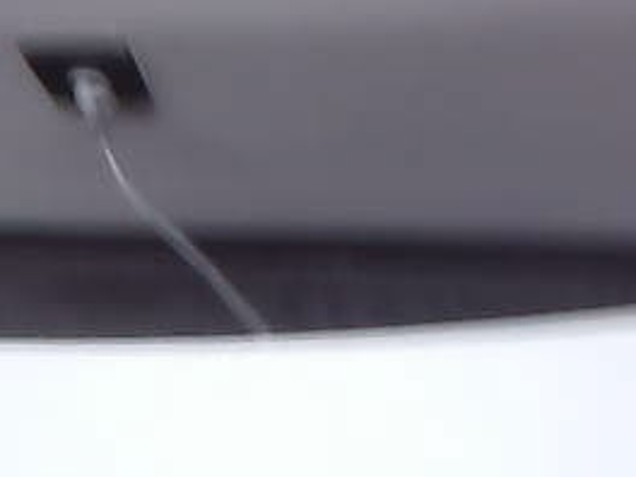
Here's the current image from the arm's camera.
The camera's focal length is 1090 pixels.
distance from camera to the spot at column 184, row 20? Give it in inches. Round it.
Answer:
32 in
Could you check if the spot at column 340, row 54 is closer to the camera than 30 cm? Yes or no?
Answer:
no
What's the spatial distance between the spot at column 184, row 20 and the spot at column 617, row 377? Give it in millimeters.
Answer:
497 mm
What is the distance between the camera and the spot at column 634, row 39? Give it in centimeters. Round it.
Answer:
78 cm
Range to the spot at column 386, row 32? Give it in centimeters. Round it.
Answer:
79 cm
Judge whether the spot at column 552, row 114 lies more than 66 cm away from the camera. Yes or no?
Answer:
yes
